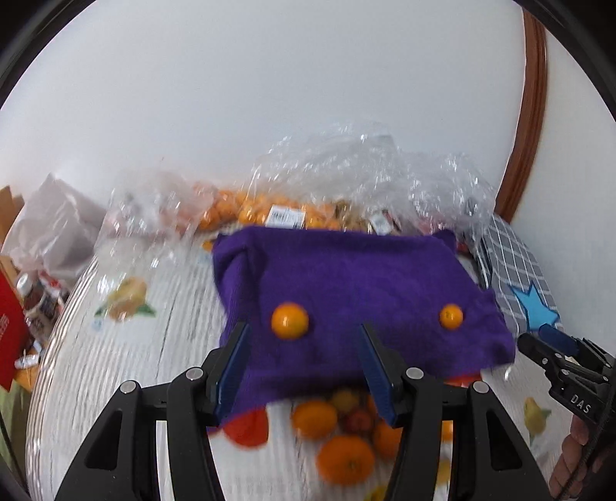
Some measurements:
What depth does the camera see the spot at pixel (200, 326) at, in centimetres? Format: JSON -> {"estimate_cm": 22.4}
What depth does the camera see the spot at pixel (248, 146) at, in centimetres? Format: JSON -> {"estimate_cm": 38.3}
What depth does the camera see the spot at pixel (171, 94) at, in centimetres? Format: JSON -> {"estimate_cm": 29.0}
What depth does the camera see the spot at pixel (161, 219) at, in centimetres? Format: JSON -> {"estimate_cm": 27.9}
What depth does the camera see the spot at pixel (310, 374) at, in centimetres? Format: JSON -> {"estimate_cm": 16.7}
What depth does the camera see the spot at pixel (362, 287) at, in centimetres? Format: JSON -> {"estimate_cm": 29.6}
Report the depth value at the spot at pixel (280, 74). Give it in centimetres. Format: JSON -> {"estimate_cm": 30.9}
